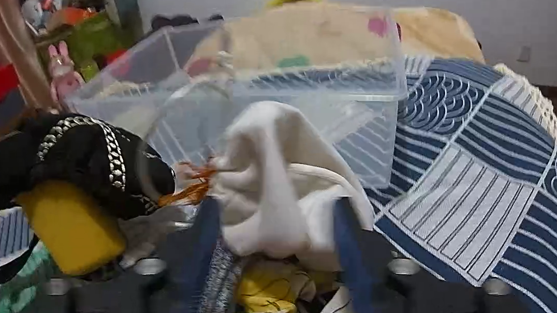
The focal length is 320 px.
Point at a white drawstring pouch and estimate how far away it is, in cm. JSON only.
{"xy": [278, 181], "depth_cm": 12.1}
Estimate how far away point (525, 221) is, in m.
0.134
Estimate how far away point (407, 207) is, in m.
0.173
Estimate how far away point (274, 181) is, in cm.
12.1
